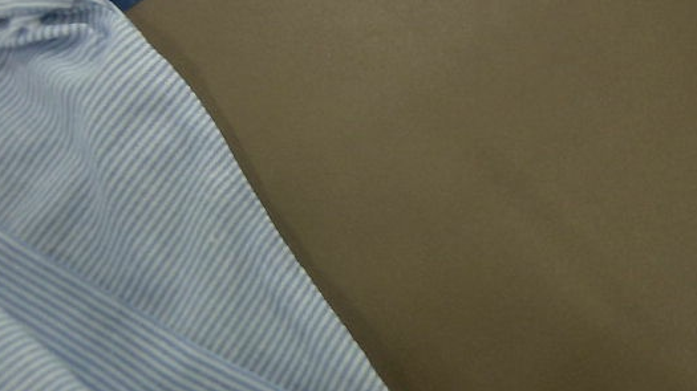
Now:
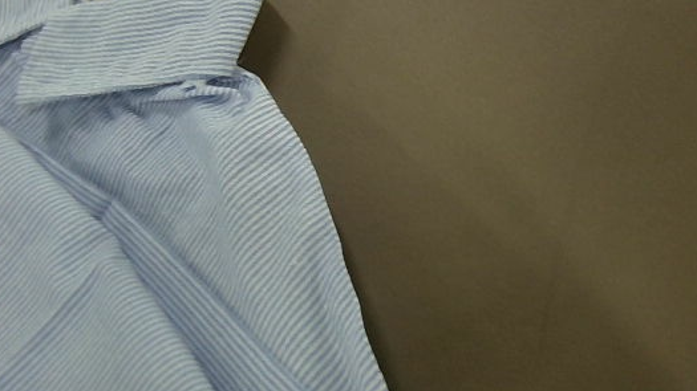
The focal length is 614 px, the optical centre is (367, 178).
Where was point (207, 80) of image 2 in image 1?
moved
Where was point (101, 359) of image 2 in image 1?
out of view
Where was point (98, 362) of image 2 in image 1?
out of view
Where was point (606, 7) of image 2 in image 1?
out of view
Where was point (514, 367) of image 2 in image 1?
out of view
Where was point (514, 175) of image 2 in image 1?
out of view
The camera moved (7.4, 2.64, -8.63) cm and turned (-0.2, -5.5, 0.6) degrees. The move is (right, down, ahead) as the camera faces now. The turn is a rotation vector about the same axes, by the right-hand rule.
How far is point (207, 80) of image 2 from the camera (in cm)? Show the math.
In image 1: it moved, so can't triangulate
Estimated depth ≈ 24.5 cm
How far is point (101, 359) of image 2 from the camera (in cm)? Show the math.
In image 1: out of view, so can't triangulate
Estimated depth ≈ 21.6 cm
